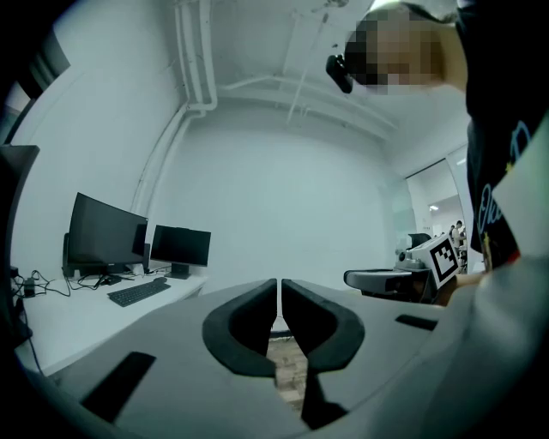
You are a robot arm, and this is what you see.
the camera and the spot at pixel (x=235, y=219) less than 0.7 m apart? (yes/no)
no
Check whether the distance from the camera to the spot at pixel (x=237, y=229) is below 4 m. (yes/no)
yes
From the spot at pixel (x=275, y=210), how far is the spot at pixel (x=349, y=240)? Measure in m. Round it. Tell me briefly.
I get 1.2 m.
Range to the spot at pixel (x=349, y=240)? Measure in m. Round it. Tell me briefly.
Close to 1.7 m.
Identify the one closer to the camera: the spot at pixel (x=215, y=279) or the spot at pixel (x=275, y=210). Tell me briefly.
Going with the spot at pixel (x=215, y=279).
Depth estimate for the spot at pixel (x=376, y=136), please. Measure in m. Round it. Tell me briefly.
It's 2.4 m away.
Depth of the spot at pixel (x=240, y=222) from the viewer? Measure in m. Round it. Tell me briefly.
It's 1.5 m away.
